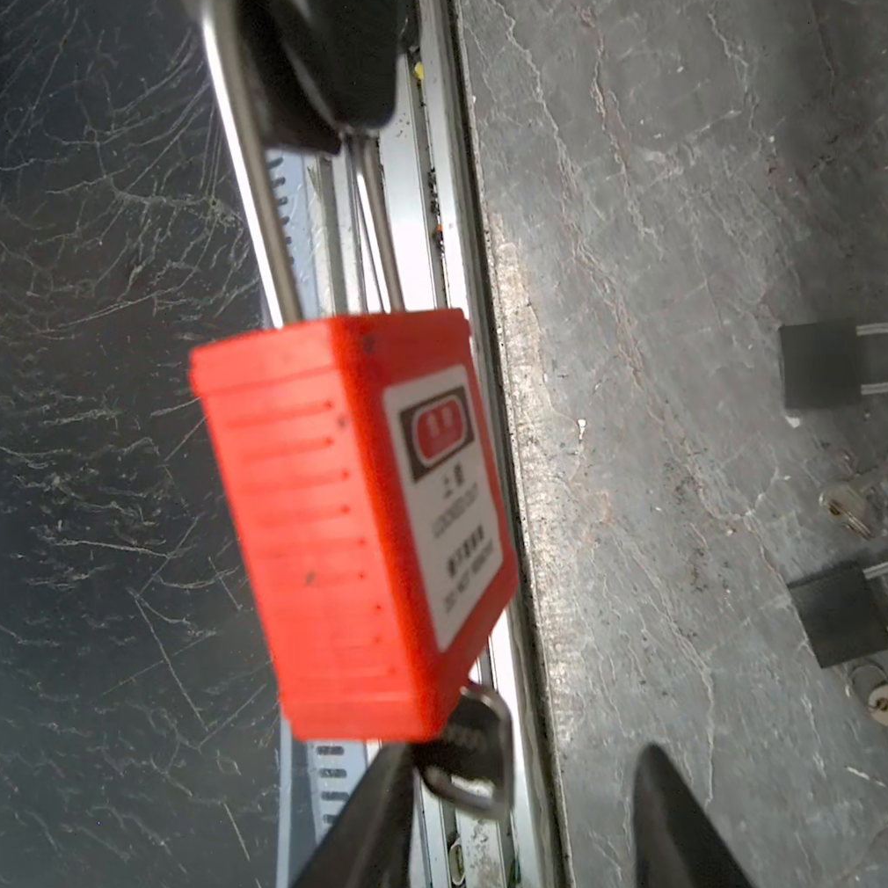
Do the fingers need to come up or go down in the wrist cam's view to aim at the silver key at <470, 753>? -> Up
